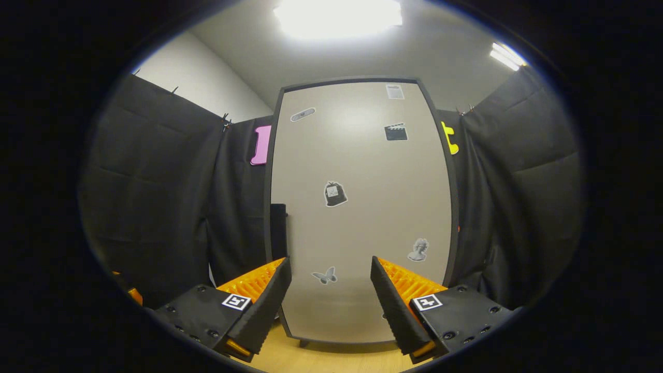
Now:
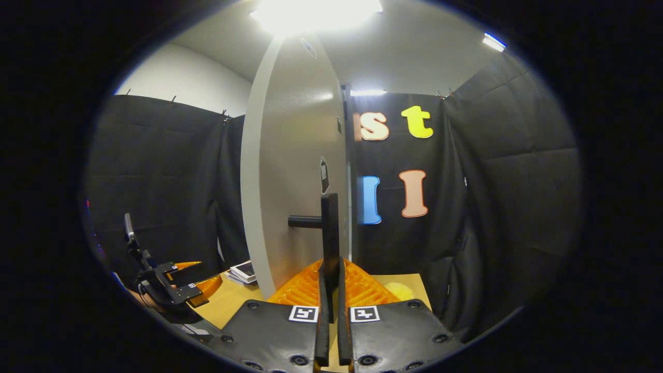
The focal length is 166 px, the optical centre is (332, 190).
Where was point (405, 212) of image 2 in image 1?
hidden
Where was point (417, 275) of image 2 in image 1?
hidden
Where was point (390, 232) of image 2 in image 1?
hidden
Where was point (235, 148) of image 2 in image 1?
[238, 161]
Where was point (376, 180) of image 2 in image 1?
hidden
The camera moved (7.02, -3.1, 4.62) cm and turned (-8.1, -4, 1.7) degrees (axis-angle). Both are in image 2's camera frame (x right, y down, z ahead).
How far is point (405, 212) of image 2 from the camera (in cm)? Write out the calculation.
In image 1: hidden, so can't triangulate
Estimated depth ≈ 77.0 cm
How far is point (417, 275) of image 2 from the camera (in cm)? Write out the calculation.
In image 1: hidden, so can't triangulate
Estimated depth ≈ 64.5 cm
